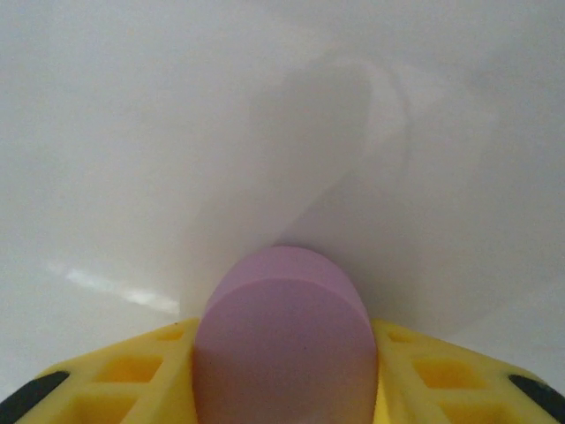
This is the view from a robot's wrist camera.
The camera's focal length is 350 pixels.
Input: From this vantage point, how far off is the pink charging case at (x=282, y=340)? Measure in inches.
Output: ~2.8 in
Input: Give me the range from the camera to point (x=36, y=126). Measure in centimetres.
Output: ~8.9 cm
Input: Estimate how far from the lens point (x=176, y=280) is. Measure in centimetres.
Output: ~9.8 cm
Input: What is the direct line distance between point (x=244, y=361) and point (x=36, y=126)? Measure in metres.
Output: ~0.079 m
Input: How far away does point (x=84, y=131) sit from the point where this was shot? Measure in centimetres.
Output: ~8.8 cm
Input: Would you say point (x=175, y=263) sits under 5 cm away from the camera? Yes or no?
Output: No
